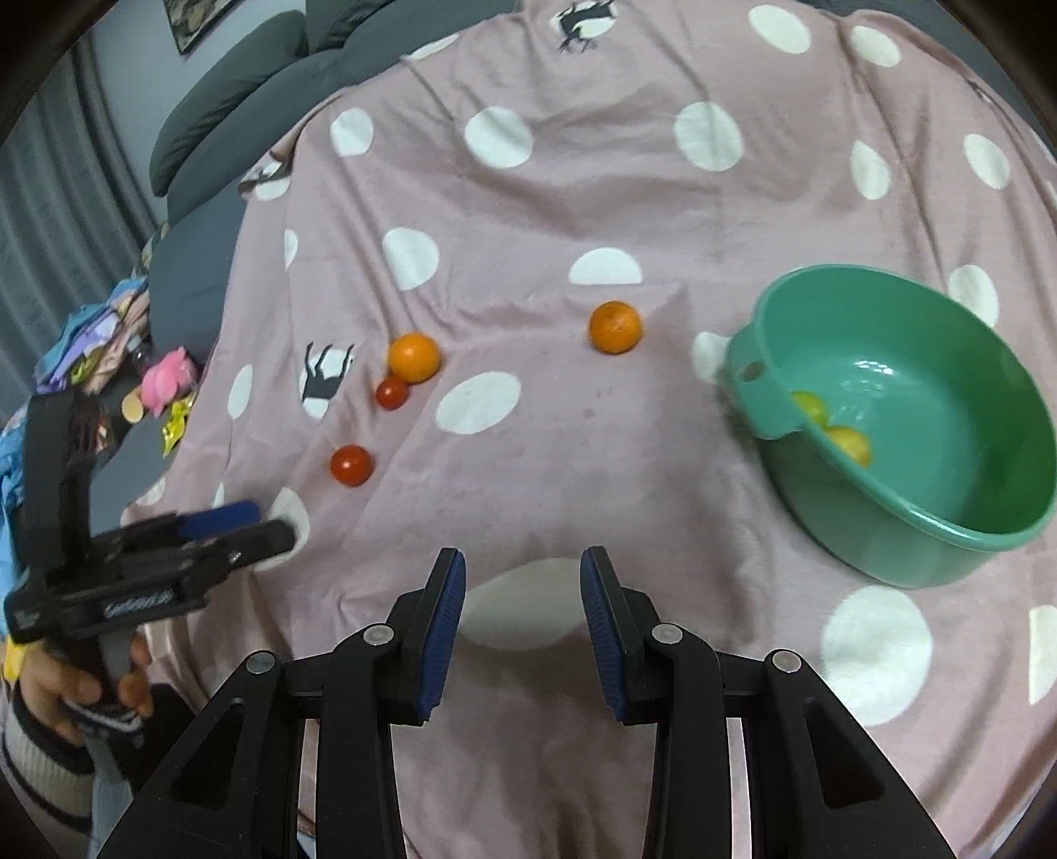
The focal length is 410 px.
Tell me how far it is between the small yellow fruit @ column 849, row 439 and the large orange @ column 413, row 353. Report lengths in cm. 31.5 centimeters.
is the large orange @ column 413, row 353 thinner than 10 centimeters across Yes.
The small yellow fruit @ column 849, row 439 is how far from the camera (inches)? 6.3 inches.
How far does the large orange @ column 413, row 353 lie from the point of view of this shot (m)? 0.323 meters.
